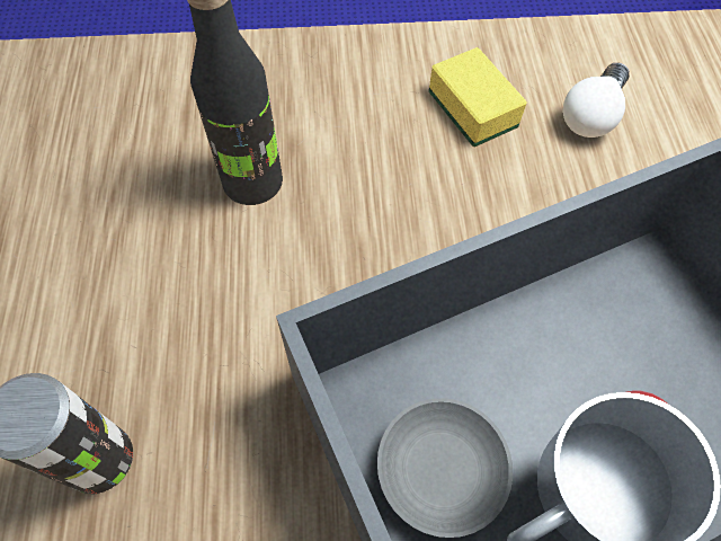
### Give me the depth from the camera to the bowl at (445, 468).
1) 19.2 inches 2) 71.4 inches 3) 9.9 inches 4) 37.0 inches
1) 19.2 inches

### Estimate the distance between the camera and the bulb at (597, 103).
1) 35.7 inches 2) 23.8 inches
2) 23.8 inches

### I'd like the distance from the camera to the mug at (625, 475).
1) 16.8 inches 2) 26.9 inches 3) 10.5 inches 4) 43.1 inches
1) 16.8 inches

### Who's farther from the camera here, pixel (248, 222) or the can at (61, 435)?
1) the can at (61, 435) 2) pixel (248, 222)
2) pixel (248, 222)

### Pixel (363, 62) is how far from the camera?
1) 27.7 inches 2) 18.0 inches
1) 27.7 inches

